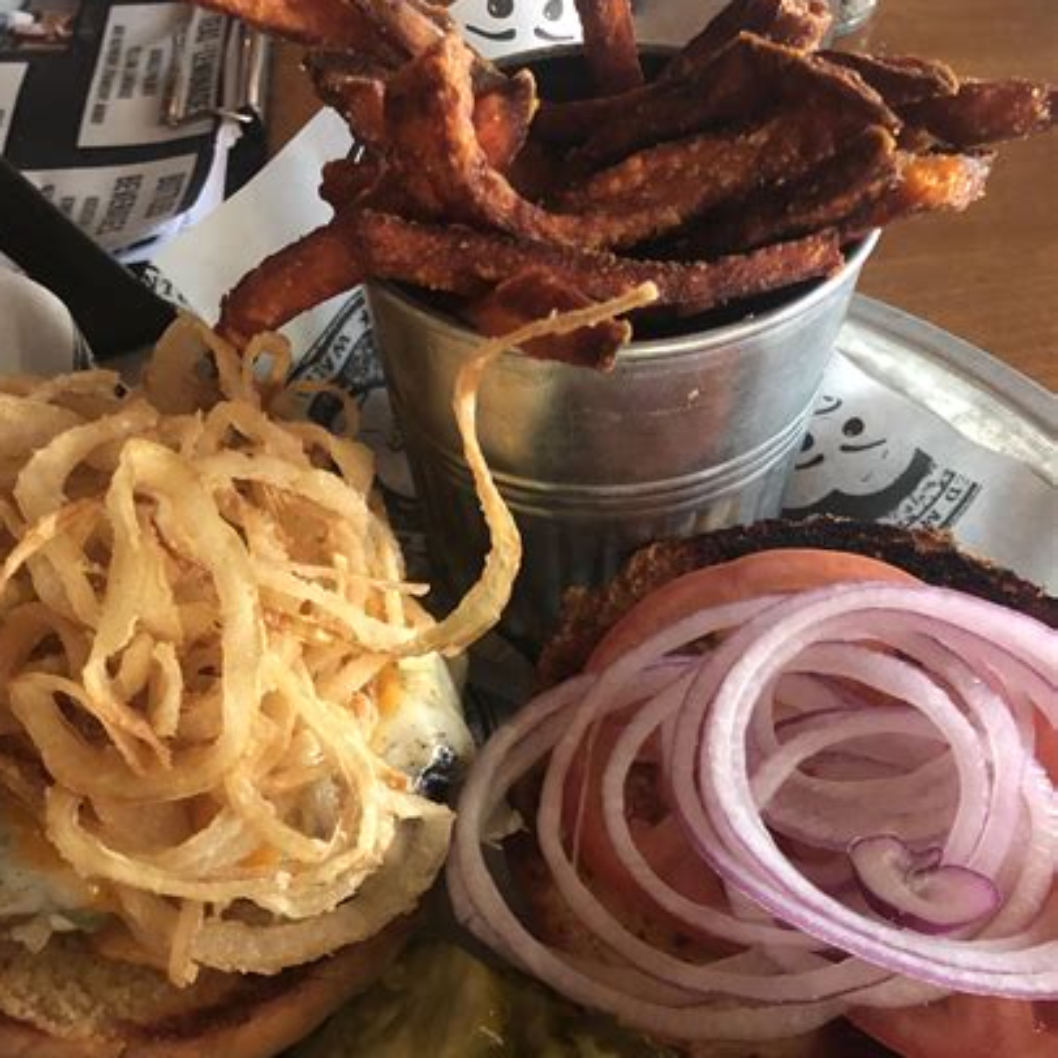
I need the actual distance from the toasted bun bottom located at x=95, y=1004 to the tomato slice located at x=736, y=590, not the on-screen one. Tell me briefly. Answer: About 140 mm apart.
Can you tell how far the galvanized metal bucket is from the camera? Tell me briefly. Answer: About 481 mm.
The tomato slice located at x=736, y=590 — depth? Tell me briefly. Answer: Its depth is about 461 mm.
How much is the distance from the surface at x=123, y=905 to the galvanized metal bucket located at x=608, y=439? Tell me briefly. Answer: About 134 mm, straight-line.
